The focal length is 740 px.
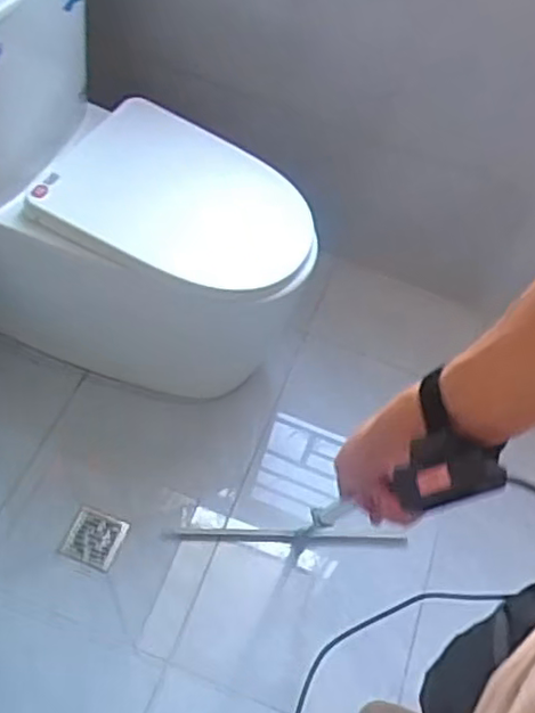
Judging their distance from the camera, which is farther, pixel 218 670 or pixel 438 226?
pixel 438 226

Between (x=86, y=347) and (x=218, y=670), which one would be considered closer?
(x=218, y=670)

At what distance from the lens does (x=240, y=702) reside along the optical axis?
50.93 inches

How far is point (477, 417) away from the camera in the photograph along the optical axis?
1.659ft

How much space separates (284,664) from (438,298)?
1022 millimetres

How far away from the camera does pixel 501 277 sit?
2083 millimetres

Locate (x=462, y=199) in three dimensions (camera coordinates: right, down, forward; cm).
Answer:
(50.9, -40.9, 194.4)

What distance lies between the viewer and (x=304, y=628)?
137.5cm

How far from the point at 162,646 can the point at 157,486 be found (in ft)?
1.029

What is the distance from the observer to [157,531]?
1.437 m

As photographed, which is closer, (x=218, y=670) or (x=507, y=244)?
(x=218, y=670)

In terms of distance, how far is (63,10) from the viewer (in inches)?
48.07

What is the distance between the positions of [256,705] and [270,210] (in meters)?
0.947

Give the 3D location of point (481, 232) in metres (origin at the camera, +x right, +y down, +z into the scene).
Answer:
(0.584, -0.337, 2.027)

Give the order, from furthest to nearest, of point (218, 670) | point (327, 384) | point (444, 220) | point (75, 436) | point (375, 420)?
point (444, 220), point (327, 384), point (75, 436), point (218, 670), point (375, 420)

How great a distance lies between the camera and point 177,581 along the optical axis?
1.386 meters

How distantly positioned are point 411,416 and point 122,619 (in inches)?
38.99

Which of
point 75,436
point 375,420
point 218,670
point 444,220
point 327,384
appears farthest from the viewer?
point 444,220

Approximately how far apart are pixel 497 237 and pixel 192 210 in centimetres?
94.8

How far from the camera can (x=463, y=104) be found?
168.6 centimetres

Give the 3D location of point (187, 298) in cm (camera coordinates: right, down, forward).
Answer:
(-17.1, -12.3, 157.5)

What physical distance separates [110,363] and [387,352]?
0.696 metres

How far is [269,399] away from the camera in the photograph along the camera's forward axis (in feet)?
5.638
